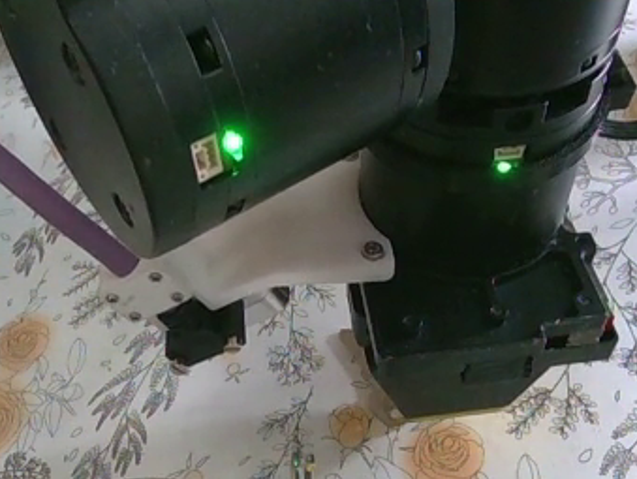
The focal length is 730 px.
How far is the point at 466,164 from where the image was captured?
0.554ft

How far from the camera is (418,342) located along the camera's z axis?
7.27 inches

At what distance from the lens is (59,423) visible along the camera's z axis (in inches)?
11.89

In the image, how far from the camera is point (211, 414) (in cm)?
29.6

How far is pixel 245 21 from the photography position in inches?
4.20

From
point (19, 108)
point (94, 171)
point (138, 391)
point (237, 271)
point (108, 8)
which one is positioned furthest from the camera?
point (19, 108)

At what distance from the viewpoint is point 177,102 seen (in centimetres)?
10.5

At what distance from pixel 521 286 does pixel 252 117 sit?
0.111 metres

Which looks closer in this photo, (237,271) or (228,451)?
(237,271)

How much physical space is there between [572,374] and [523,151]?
0.153 m

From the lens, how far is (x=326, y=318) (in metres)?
0.322

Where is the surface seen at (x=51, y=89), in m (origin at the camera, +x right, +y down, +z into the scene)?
(-0.044, -0.025, 0.123)

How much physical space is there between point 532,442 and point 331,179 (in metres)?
0.135

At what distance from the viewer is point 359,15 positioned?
11.5cm

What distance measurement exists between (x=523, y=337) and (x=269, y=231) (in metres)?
0.072

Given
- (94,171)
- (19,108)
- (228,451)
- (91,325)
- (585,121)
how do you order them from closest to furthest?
(94,171)
(585,121)
(228,451)
(91,325)
(19,108)

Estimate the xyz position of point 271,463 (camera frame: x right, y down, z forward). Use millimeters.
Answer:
(-18, 87, 279)

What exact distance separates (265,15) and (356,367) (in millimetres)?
215

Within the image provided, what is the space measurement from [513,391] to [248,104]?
147 millimetres

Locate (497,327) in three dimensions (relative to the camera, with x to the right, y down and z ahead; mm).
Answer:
(46, 23, 188)

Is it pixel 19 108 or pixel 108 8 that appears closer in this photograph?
pixel 108 8

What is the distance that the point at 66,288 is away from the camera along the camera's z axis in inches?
13.88

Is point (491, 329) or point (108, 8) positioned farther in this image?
point (491, 329)
